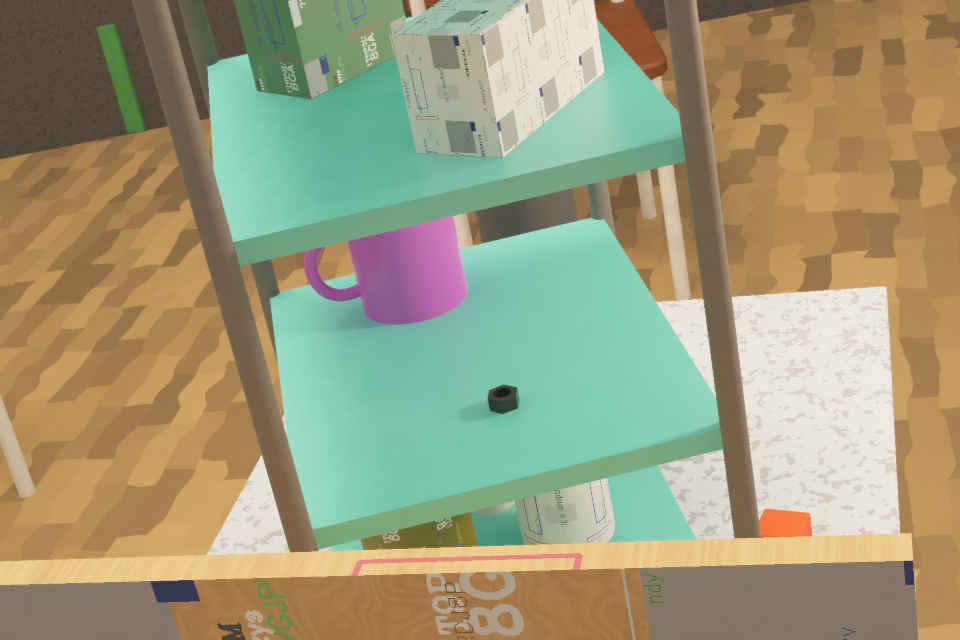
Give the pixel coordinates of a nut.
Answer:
(503,399)

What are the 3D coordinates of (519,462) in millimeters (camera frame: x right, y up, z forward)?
(25, -90, 1022)

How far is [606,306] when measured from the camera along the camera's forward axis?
1187mm

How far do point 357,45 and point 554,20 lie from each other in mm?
192

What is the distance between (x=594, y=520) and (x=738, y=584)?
513 millimetres

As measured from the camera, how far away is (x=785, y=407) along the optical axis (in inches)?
55.97

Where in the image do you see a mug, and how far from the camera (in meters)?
(401, 273), 1.200 meters

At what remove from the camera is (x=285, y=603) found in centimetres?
78.7

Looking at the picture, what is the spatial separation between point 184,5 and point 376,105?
0.705ft

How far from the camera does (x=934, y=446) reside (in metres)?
2.415

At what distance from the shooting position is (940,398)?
2.526 metres

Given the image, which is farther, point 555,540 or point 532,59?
point 555,540

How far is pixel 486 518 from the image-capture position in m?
1.326

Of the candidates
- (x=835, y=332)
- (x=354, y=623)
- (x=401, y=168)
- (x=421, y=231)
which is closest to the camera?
(x=354, y=623)

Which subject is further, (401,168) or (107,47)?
(107,47)

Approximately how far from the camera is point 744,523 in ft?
3.412

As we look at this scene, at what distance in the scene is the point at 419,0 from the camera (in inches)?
120.67

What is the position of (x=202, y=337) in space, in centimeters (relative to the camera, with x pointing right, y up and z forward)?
(-54.7, -3.4, 318.8)

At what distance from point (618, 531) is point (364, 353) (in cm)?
25.6
